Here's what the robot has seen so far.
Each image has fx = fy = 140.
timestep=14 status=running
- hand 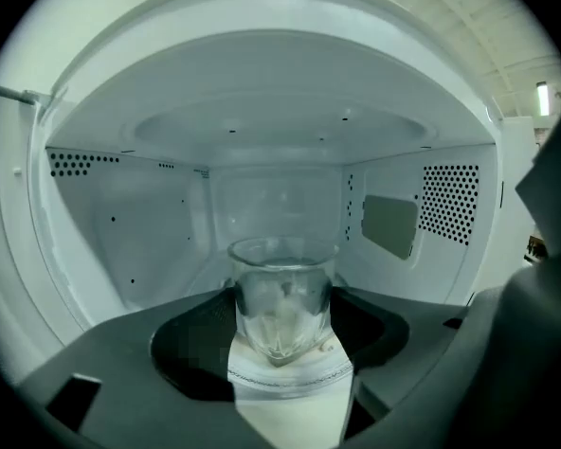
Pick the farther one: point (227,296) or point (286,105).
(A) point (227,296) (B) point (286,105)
B
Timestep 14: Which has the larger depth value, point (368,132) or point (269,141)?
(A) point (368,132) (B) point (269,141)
B
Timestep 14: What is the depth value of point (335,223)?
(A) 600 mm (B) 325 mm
B
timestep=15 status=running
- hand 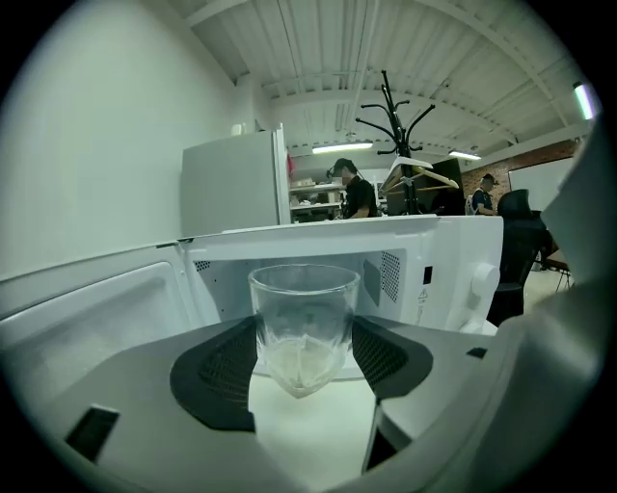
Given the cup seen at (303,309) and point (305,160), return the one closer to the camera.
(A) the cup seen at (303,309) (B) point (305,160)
A
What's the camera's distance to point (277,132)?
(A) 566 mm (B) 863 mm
A
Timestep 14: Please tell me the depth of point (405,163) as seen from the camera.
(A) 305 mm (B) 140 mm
B
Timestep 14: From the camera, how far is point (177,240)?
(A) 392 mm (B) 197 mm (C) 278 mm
B
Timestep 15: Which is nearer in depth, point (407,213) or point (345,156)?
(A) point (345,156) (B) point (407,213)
B
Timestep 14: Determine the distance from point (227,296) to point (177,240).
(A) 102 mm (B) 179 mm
B
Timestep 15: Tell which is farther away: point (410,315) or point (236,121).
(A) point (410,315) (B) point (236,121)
B
